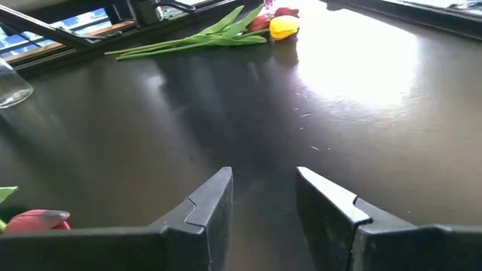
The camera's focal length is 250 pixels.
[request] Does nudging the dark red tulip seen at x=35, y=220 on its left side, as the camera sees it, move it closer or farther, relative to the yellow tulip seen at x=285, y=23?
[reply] closer
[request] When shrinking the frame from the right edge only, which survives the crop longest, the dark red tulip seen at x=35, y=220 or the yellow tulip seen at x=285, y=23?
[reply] the dark red tulip
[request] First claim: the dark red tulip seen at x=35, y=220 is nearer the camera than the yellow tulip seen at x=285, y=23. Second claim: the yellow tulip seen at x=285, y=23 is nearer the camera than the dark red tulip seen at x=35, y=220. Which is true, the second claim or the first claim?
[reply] the first claim
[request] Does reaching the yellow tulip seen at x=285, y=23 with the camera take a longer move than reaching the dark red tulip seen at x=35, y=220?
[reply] yes
